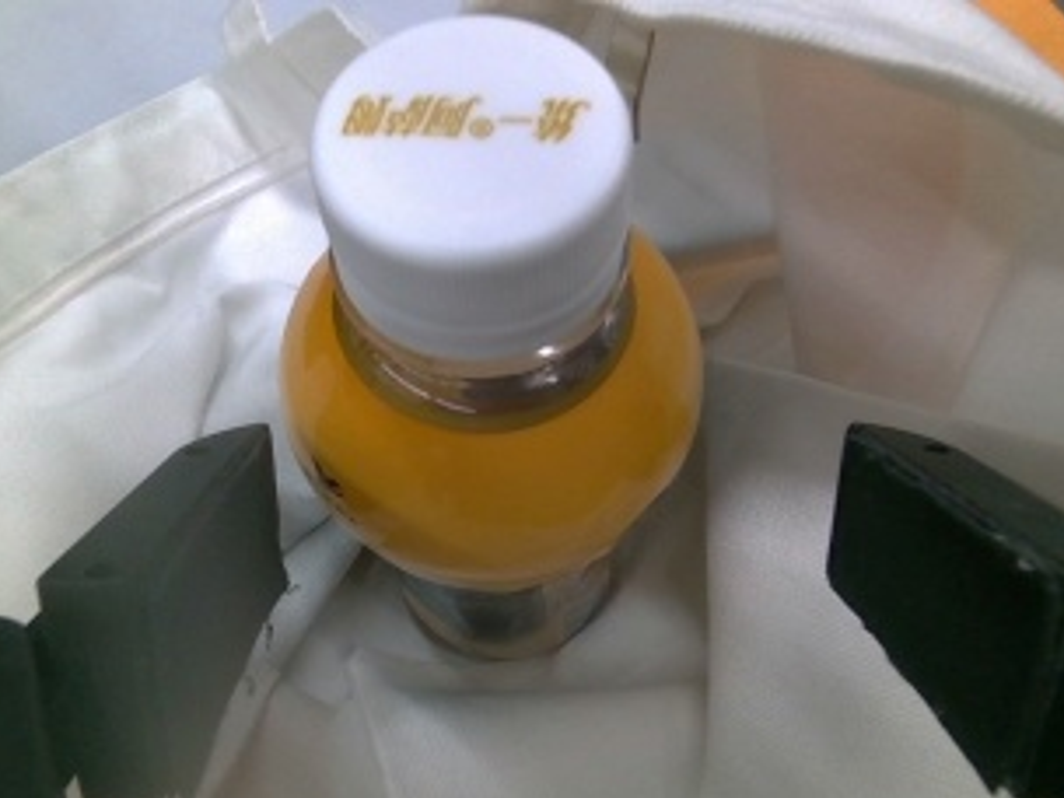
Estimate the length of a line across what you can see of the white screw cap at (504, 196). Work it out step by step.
True size ≈ 2.7 cm
Endpoints: (316, 196), (628, 196)
Size in the image = 628 - 316 = 312 px
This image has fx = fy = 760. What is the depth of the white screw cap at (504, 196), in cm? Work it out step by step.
Depth = focal length · true size / size in the image = 760 · 2.7 / 312 = 6.6 cm
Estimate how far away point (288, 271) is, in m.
0.209
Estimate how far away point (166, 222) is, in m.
0.211
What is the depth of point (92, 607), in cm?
6.4
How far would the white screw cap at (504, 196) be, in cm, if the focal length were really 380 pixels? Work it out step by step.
Depth = focal length · true size / size in the image = 380 · 2.7 / 312 = 3.3 cm
